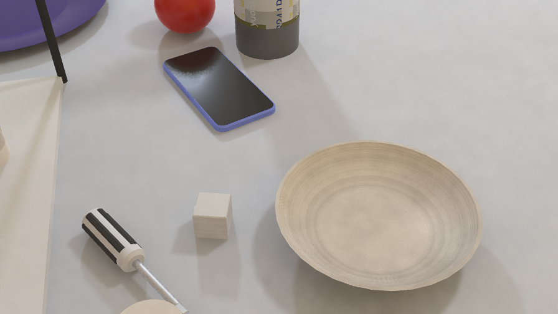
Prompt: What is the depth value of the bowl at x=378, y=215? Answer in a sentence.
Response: The range from the camera to the bowl at x=378, y=215 is 0.504 m.

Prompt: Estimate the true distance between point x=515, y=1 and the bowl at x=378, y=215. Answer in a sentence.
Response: Point x=515, y=1 and the bowl at x=378, y=215 are 0.456 m apart.

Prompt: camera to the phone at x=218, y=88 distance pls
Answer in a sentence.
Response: The depth of the phone at x=218, y=88 is 0.635 m.

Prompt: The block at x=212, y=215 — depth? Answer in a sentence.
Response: Relative to the camera, the block at x=212, y=215 sits at a depth of 0.472 m.

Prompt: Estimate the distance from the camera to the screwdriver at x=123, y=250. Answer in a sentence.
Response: Seen from the camera, the screwdriver at x=123, y=250 lies at a depth of 0.453 m.

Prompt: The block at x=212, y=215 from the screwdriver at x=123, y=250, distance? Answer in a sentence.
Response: The 3D distance between the block at x=212, y=215 and the screwdriver at x=123, y=250 comes to 0.073 m.

